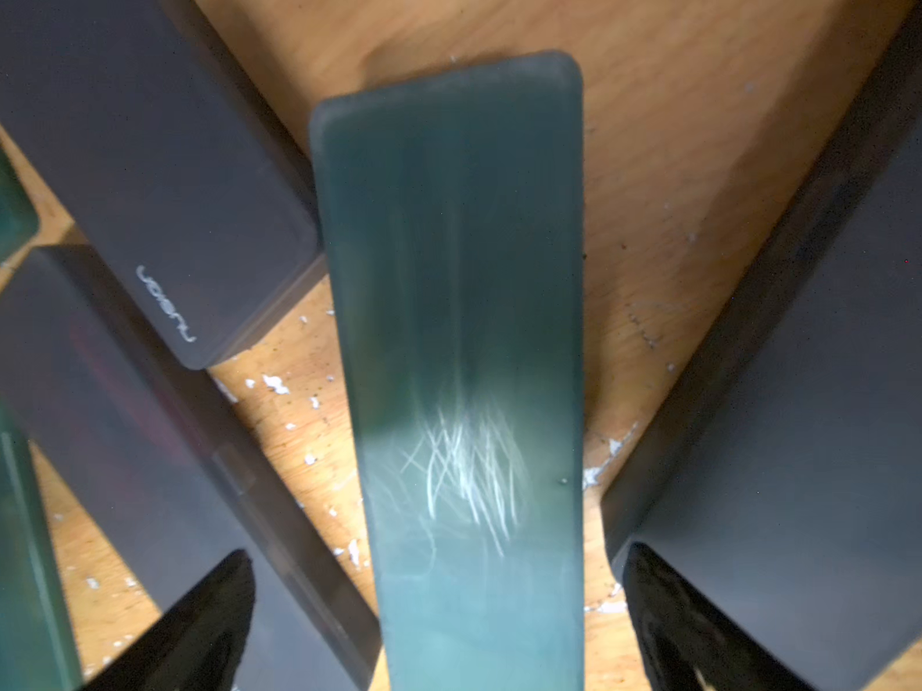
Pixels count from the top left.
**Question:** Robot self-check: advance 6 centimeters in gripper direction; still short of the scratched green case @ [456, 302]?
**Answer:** no

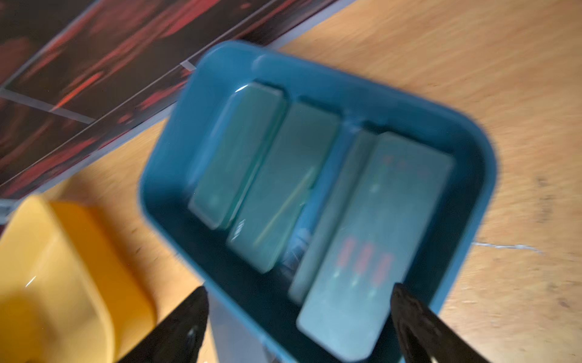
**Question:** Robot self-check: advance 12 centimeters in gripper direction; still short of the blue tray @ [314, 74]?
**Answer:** yes

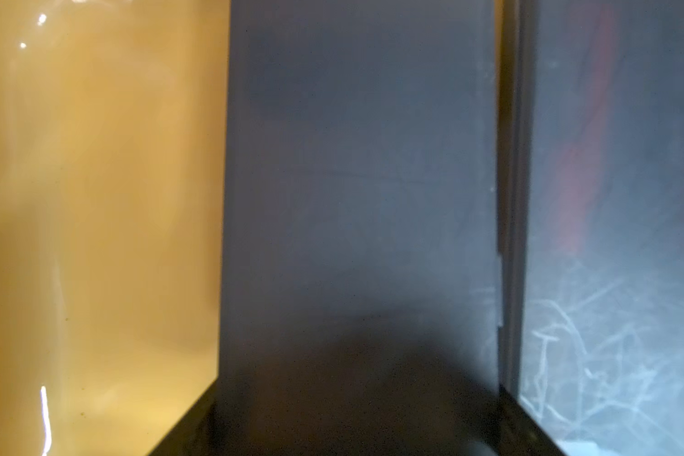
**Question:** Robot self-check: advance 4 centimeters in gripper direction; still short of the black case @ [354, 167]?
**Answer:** no

